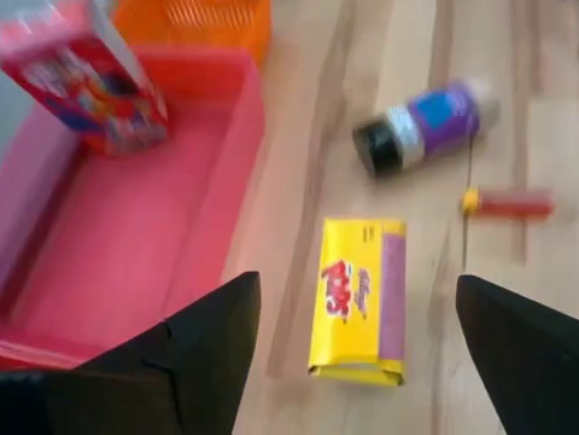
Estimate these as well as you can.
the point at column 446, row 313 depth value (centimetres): 27
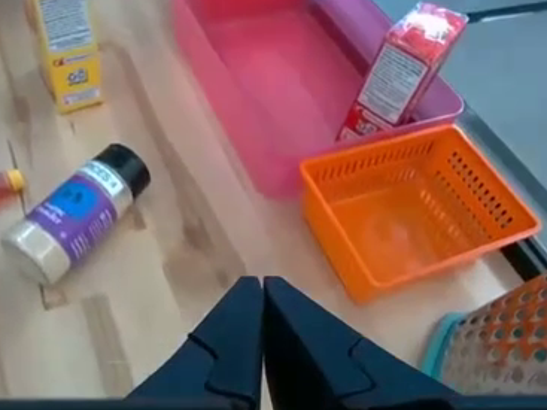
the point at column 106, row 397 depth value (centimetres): 29
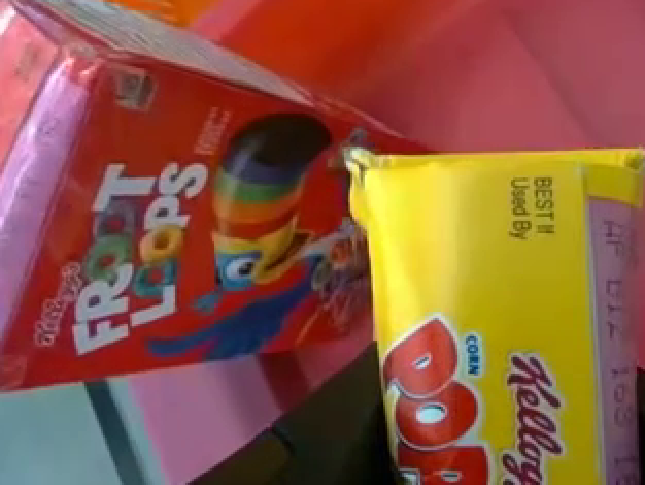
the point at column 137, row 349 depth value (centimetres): 16
